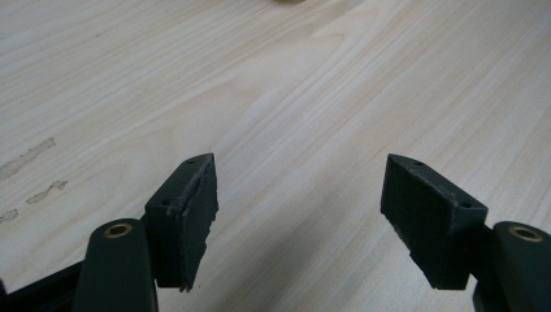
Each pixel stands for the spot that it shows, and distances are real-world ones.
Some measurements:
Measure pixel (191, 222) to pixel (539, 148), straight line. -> 20.1 cm
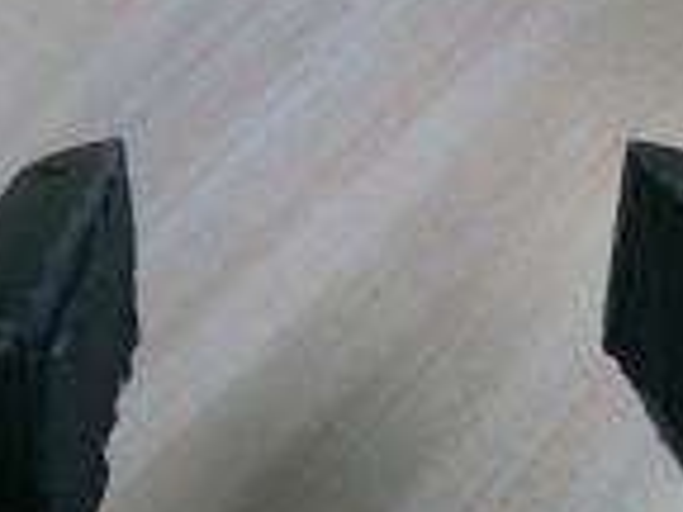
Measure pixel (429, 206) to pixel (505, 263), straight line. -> 1.4 cm
